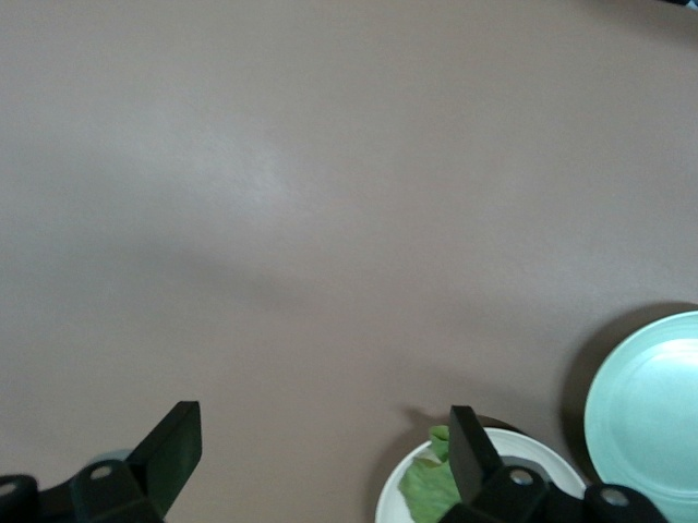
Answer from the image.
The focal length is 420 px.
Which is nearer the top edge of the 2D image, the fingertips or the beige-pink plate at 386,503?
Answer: The fingertips.
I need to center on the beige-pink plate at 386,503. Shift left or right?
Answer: Right.
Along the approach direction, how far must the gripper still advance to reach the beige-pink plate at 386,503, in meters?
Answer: Around 0.215 m.
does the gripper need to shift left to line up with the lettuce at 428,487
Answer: No.
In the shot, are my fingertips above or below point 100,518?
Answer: Above.
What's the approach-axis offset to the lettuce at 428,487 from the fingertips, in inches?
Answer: Around 8.3 in.
